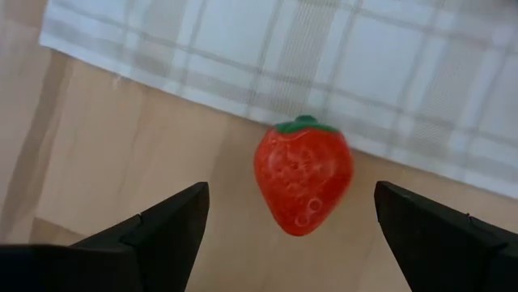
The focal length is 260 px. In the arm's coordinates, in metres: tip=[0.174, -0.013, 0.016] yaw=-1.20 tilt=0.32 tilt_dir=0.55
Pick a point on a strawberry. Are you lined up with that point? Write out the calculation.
Strawberry: at (302, 186)
Where the gripper would land: (285, 194)
Error right in the picture: about 0.005 m
Error up in the picture: about 0.005 m
Picture right, in the arm's axes = (cos(yaw), sin(yaw)) = (cos(-1.20), sin(-1.20)) = (0.362, -0.932)
Picture up, in the arm's axes = (-sin(yaw), cos(yaw)) = (0.932, 0.362)
Move = error right * picture right + error up * picture up = 0.005 * (0.362, -0.932) + 0.005 * (0.932, 0.362) = (0.006, -0.003) m
New position = tip + move = (0.174, -0.013) + (0.006, -0.003) = (0.180, -0.016) m
Length of the move = sqrt(0.006^2 + (-0.003)^2) = 0.007 m
Lined up (within 0.02 m)? 0.007 < 0.02, so yes
